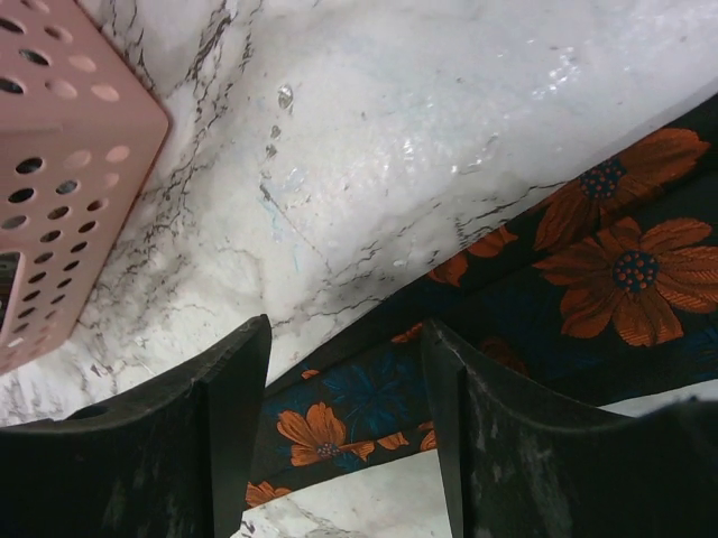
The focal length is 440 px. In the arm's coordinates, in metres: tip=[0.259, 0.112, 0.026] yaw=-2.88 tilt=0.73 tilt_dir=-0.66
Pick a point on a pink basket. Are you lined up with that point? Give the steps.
Pink basket: pixel (83, 129)
Where the gripper would land if it went straight down: (367, 313)
Error right in the picture ≈ -0.082 m
Error up in the picture ≈ 0.066 m
Picture right, in the arm's axes = (cos(yaw), sin(yaw)) = (cos(-2.88), sin(-2.88)) = (-0.966, -0.259)
Picture up, in the arm's axes = (-sin(yaw), cos(yaw)) = (0.259, -0.966)
Move = error right × picture right + error up × picture up = -0.082 × (-0.966, -0.259) + 0.066 × (0.259, -0.966) = (0.096, -0.043) m
New position = tip + move = (0.259, 0.112) + (0.096, -0.043) = (0.355, 0.069) m
Distance to move = √(0.096² + (-0.043)²) = 0.105 m
Lined up (within 0.02 m)? 0.105 ≥ 0.02, so no
